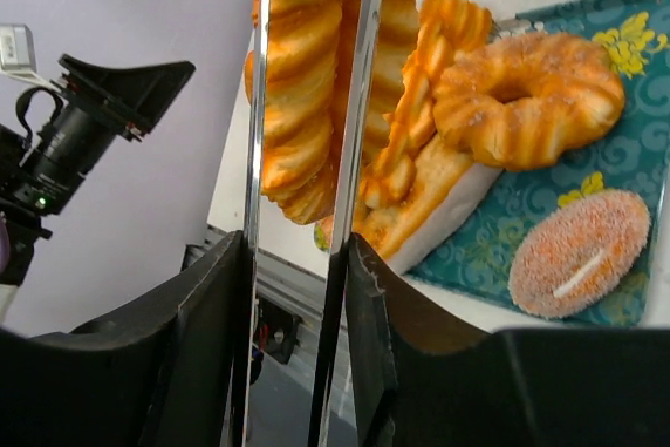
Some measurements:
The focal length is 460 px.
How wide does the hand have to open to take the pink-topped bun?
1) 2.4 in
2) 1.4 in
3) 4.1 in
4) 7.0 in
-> 1
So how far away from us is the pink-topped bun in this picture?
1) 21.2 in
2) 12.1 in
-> 2
